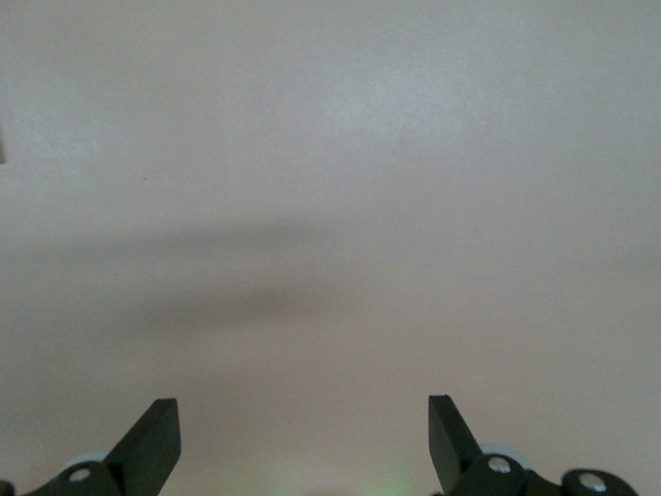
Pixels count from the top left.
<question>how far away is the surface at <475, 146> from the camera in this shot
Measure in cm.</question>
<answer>53.9cm</answer>
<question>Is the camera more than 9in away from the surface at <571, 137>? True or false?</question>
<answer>True</answer>
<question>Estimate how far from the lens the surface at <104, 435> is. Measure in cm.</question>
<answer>62.2cm</answer>
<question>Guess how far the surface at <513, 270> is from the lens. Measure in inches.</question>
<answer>22.5in</answer>
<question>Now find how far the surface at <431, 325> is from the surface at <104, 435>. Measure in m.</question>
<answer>0.502m</answer>
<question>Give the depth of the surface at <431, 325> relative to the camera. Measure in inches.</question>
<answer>23.2in</answer>
